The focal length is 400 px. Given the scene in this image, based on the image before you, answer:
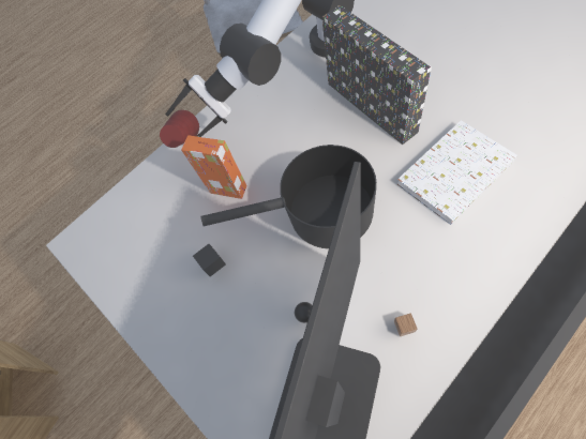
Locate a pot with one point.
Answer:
[314, 194]

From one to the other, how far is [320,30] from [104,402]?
67.24 inches

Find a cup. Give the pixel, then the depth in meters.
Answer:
[179, 129], 0.928 meters

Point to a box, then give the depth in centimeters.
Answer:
[375,74], 87.9 centimeters

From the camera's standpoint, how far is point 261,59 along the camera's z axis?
33.61 inches

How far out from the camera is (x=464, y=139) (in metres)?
0.922

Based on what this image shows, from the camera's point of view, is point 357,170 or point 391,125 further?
point 391,125

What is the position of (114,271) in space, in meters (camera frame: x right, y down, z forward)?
(-0.418, 0.122, 0.934)

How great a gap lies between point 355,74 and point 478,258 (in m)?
0.506

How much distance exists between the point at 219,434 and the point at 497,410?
0.496 m

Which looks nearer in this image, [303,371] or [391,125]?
[303,371]

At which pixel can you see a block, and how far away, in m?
[405, 324], 0.745 m

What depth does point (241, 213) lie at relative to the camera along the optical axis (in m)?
0.802

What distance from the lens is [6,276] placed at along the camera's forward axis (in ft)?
6.860

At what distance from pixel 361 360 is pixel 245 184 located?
489 millimetres

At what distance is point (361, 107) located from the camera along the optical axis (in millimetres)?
1021

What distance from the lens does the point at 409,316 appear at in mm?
751

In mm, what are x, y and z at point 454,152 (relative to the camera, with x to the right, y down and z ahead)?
(374, -154, 910)

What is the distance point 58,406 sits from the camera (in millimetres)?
1742

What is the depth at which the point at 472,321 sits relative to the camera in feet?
2.489

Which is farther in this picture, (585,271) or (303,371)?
(585,271)
